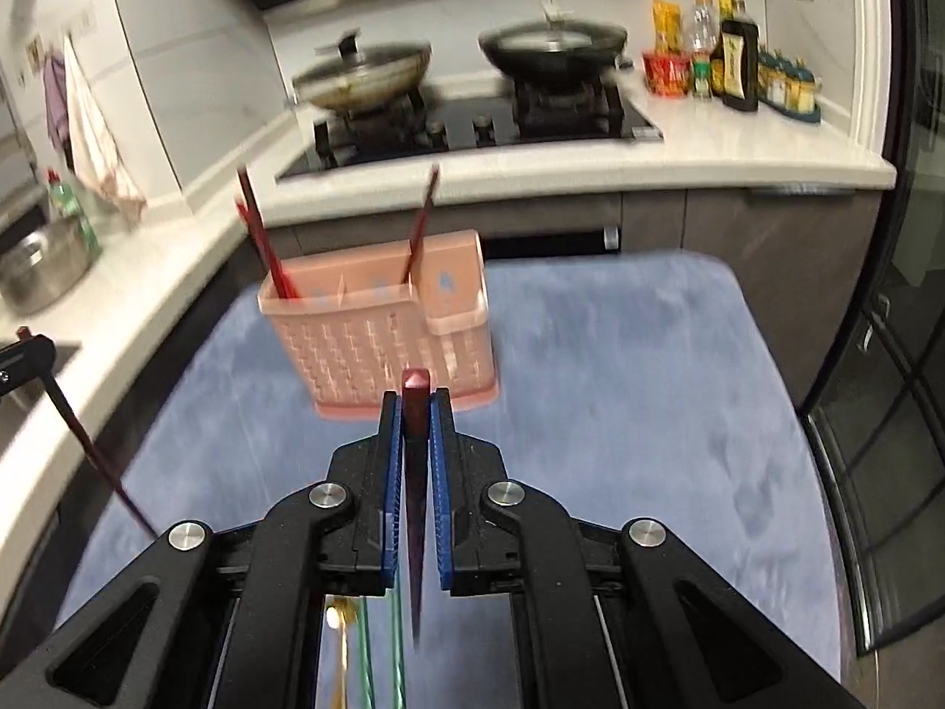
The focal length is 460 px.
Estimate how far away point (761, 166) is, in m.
0.587
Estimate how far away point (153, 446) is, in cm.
45.2
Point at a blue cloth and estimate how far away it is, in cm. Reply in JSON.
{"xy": [645, 398], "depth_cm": 38.0}
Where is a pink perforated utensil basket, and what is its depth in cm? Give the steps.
Pixel: (355, 325)
Edges: (282, 345), (487, 315)
Size in the image = √((487 − 282)² + (345 − 315)²) = 207 px
Physical size ≈ 18.0 cm
Distance = focal length × physical size ÷ size in the image = 460 × 18.0 ÷ 207 = 40.0 cm
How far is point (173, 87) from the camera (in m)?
0.775
